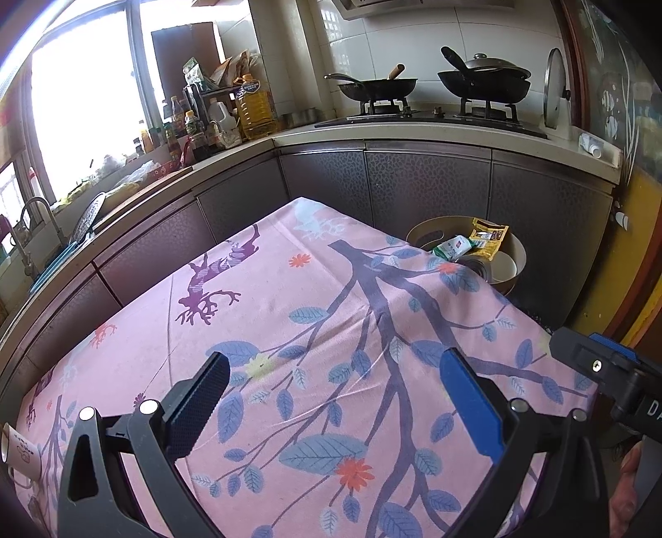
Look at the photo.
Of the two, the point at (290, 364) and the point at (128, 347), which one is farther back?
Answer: The point at (128, 347)
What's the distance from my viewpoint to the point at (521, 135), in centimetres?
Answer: Roughly 41.8 cm
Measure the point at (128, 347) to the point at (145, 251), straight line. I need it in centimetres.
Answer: Roughly 42.5 cm
